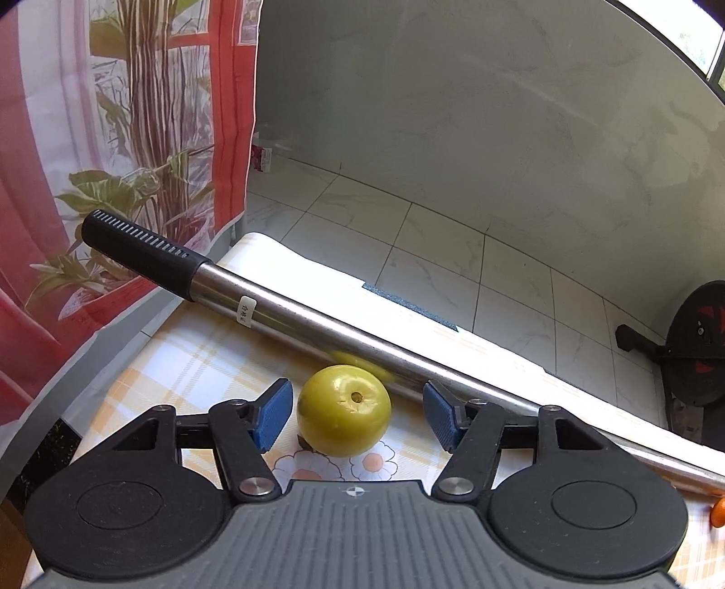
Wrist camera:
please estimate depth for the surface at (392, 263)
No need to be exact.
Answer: approximately 0.98 m
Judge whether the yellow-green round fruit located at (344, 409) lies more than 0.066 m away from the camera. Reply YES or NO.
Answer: YES
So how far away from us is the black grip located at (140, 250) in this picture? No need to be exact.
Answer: approximately 0.20 m
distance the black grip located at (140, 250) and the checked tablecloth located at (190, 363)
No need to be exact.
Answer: approximately 0.09 m
